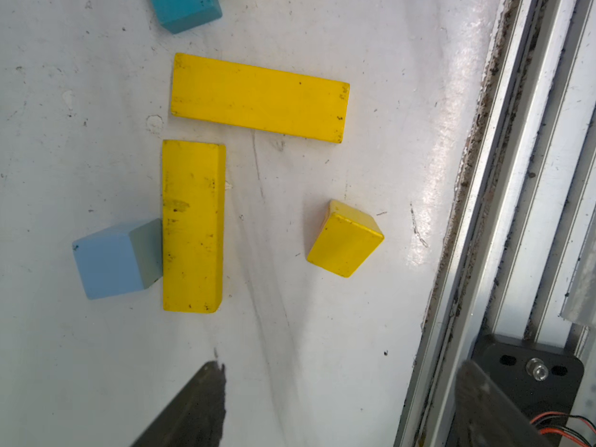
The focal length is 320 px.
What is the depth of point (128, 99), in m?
0.175
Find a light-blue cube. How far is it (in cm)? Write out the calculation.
Pixel: (117, 261)
Edge pixels: (115, 226), (129, 293)
Apparent size = √((129 − 115)² + (293 − 226)²) = 68 px
True size ≈ 3.2 cm
Depth = focal length × true size ÷ apparent size = 320 × 3.2 ÷ 68 = 15.1 cm
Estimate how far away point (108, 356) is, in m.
0.197
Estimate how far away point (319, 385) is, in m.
0.207
